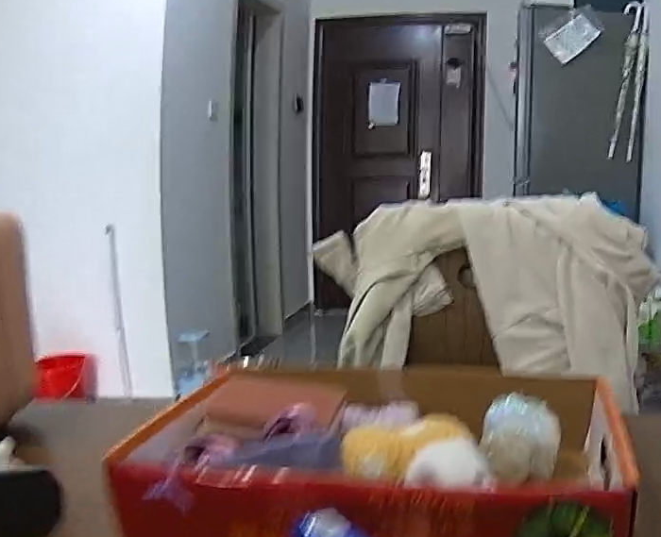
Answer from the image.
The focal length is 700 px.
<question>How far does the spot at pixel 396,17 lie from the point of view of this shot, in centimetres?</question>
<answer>462.4</answer>
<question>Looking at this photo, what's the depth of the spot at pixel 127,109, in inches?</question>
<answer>111.2</answer>
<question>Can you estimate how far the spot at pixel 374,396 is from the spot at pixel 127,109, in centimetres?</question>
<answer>253.6</answer>
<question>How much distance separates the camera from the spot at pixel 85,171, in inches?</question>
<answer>114.1</answer>
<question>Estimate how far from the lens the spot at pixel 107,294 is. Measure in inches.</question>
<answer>116.1</answer>
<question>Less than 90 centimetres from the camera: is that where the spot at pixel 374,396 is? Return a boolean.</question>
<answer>true</answer>
